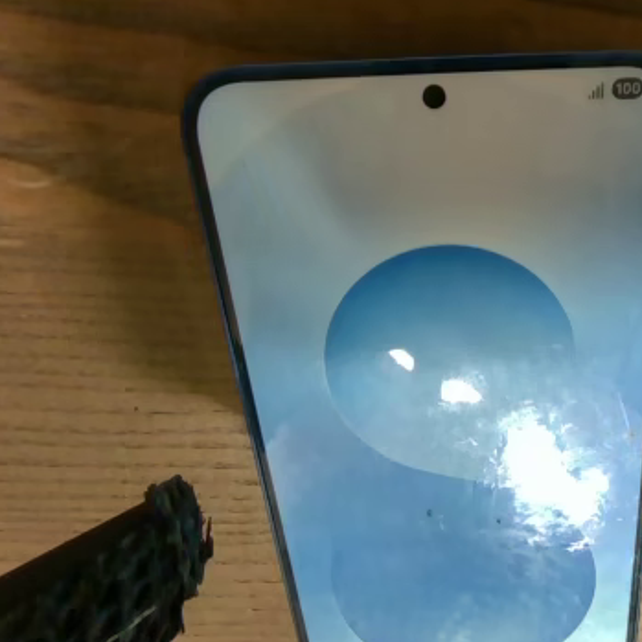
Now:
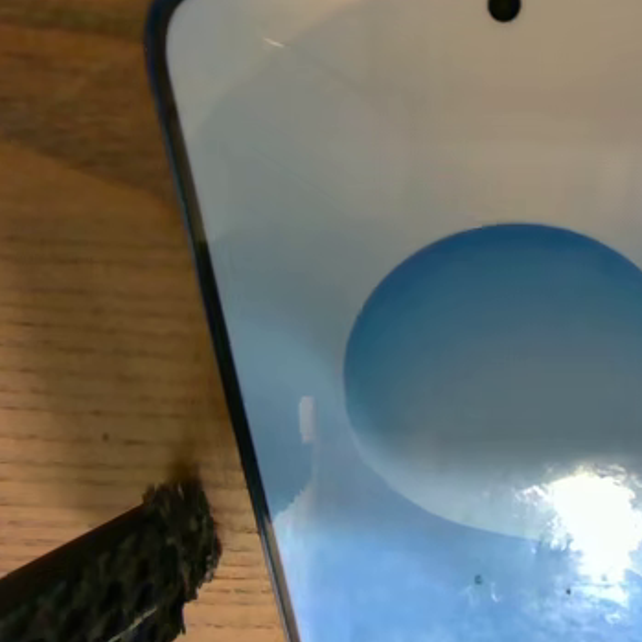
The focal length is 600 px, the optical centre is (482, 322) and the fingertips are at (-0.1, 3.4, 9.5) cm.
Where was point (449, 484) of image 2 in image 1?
[406, 438]
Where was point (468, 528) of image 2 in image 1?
[421, 472]
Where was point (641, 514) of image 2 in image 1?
[550, 457]
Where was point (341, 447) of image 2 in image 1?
[323, 410]
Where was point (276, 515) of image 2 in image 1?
[274, 465]
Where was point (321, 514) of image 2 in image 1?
[307, 462]
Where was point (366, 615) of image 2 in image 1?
[345, 542]
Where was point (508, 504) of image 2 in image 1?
[450, 453]
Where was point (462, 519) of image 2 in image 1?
[416, 465]
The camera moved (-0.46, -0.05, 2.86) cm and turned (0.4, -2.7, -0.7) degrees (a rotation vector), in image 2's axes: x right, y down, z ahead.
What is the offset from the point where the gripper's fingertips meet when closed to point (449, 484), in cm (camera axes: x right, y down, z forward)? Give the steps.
Same point in image 1: (406, 438)
Lens distortion: small
Corrected for the turn = (406, 438) rotated by (-0.4, 2.7, 0.7) degrees = (433, 441)
Shift in y = 441 - 484 = -43 px
Pixels from centre = 441 - 322 = 119 px
Depth = (focal length * move down - pixels from centre * move ahead) / shift = (600 * (-0.05) - 119 * 2.86) / (-43) = (-30 - 340.34) / (-43) = -370.34 / (-43) = 8.6 cm
Right of the camera = (x - centre x) * depth / focal length = (449 - 482) * 8.6 / 600 = -0.5 cm
Down from the camera = (y - centre y) * depth / focal length = (484 - 322) * 8.6 / 600 = 2.3 cm
From the fingertips = (right, down, depth) - fingertips = (-0.5, 2.3, 8.6) - (-0.1, 3.4, 9.5) = (-0.4, -1.1, -0.9) cm
Would the fingertips close on that exact spot? maybe
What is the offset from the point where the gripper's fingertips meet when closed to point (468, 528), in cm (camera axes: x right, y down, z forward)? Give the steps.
Same point in image 1: (421, 472)
Lens distortion: small
Corrected for the turn = (421, 472) rotated by (-0.4, 2.7, 0.7) degrees = (448, 475)
Shift in y = 475 - 528 = -53 px
Pixels from centre = 475 - 322 = 153 px
Depth = (focal length * move down - pixels from centre * move ahead) / shift = (600 * (-0.05) - 153 * 2.86) / (-53) = (-30 - 437.58) / (-53) = -467.58 / (-53) = 8.8 cm
Right of the camera = (x - centre x) * depth / focal length = (468 - 482) * 8.8 / 600 = -0.2 cm
Down from the camera = (y - centre y) * depth / focal length = (528 - 322) * 8.8 / 600 = 3.0 cm
From the fingertips = (right, down, depth) - fingertips = (-0.2, 3.0, 8.8) - (-0.1, 3.4, 9.5) = (-0.1, -0.4, -0.7) cm
Would the fingertips close on that exact spot? yes
